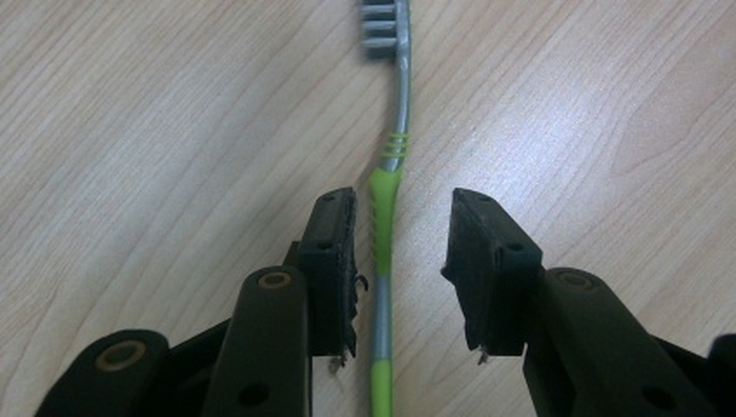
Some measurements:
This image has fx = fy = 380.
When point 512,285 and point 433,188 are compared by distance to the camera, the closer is point 512,285.
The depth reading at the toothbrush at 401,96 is 133 millimeters.
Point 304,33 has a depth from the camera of 137 millimeters.
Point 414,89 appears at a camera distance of 141 millimeters.
